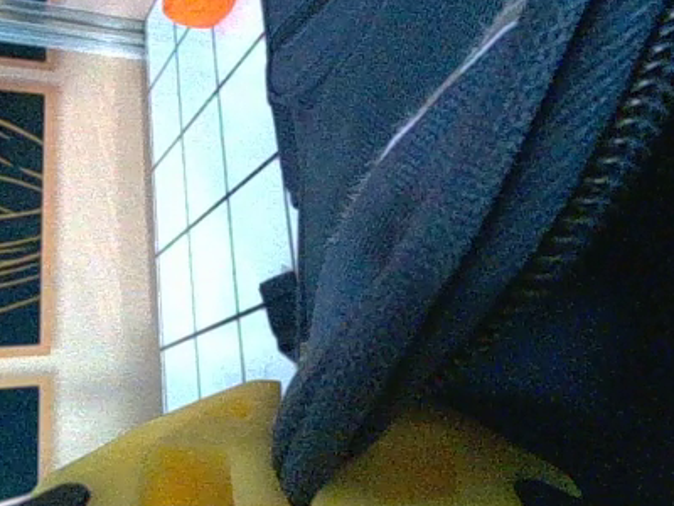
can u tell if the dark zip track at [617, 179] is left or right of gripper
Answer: Easy: right.
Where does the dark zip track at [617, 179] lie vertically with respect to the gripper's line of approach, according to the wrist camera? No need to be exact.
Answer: Offset is 46 millimeters up.
